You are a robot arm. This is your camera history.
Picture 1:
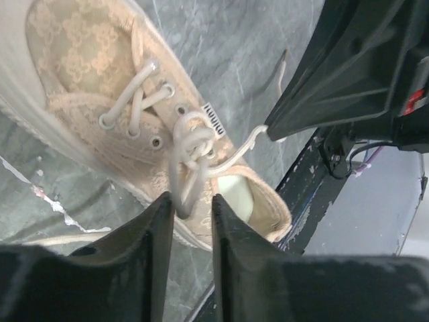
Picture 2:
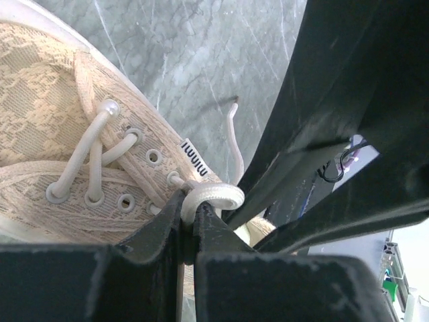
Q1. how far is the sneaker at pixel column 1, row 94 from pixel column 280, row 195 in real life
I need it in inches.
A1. 4.9 in

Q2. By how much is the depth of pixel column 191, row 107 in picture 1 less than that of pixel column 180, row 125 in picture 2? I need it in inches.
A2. 1.7 in

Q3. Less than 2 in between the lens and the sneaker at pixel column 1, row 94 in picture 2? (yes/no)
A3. no

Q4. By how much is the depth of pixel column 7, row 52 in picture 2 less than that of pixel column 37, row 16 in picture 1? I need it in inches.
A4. 0.9 in

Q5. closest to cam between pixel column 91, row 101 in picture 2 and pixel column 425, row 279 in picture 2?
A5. pixel column 91, row 101 in picture 2

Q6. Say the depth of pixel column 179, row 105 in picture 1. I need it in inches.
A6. 7.0 in

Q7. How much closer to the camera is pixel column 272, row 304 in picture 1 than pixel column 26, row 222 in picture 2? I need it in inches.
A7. 2.8 in

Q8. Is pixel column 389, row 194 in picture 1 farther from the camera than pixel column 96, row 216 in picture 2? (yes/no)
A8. yes

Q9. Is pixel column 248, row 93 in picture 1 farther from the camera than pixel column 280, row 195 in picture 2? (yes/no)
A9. yes

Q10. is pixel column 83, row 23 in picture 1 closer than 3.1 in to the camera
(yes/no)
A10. no

